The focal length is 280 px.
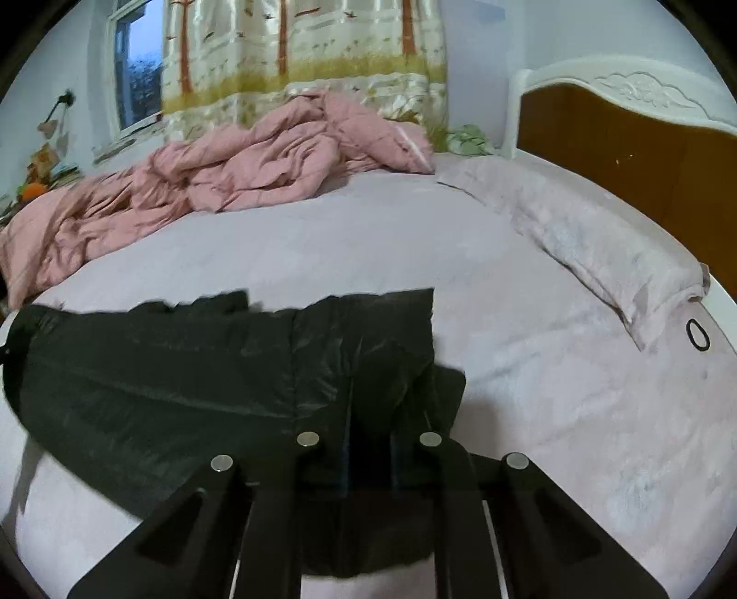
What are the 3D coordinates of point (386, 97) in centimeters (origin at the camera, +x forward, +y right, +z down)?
(82.0, 6.5, -78.2)

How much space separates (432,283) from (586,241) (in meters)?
0.263

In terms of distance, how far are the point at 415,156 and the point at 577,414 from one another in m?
0.726

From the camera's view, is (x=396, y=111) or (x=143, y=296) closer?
(x=143, y=296)

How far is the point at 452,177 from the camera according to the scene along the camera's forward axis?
664 millimetres

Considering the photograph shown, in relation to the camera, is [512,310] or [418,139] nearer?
[512,310]

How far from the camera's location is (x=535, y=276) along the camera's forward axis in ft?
1.138

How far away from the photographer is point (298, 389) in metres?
0.200

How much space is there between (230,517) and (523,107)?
1381mm

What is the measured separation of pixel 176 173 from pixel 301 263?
54.0cm

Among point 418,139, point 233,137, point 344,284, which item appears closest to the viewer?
point 344,284

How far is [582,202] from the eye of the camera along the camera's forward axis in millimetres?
348

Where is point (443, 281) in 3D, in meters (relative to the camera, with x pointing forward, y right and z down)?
(0.346, 0.095, -0.037)

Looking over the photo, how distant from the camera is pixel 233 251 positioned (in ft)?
1.436

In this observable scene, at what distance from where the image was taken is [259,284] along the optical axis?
0.362 metres

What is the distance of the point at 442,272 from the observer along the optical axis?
360 mm

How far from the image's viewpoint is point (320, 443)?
0.076m

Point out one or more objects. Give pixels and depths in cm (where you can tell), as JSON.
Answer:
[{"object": "pale pillow", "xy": [599, 249], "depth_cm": 30.5}, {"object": "brown headboard", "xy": [645, 138]}, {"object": "garment", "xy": [161, 382], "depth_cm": 20.3}, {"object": "bed", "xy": [552, 414], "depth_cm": 19.3}, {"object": "black ring", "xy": [697, 335]}]
